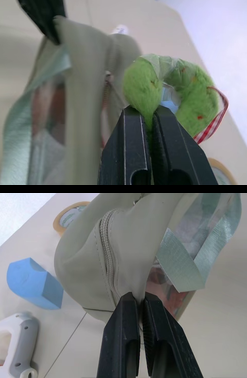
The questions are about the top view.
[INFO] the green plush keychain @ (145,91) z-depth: 9 centimetres.
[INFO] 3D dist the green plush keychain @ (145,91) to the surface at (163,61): 3 centimetres.
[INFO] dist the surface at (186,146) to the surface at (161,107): 3 centimetres.
